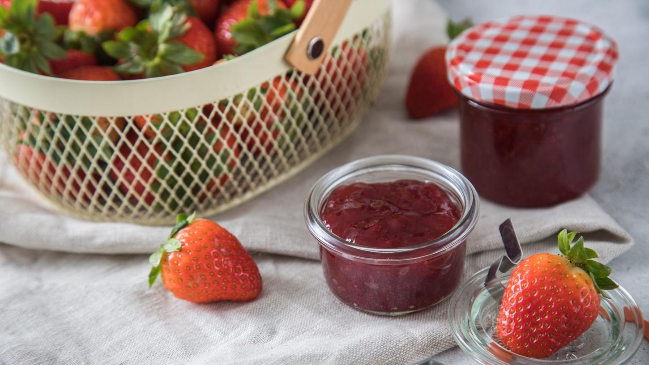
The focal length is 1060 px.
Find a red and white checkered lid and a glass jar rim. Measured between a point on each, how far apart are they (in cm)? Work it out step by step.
Red and white checkered lid: at (531, 62), depth ≈ 48.0 cm
Glass jar rim: at (386, 164), depth ≈ 47.5 cm
Gap in the image plane ≈ 8.1 cm
Depth gap = 48.0 - 47.5 = 0.5 cm
Distance = √(gap in the image plane² + depth gap²) = √(8.1² + 0.5²) = 8.1 cm
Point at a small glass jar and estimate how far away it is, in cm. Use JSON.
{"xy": [531, 106], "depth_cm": 46.0}
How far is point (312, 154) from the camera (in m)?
0.54
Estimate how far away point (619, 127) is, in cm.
54.5
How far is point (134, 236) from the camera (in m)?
0.49
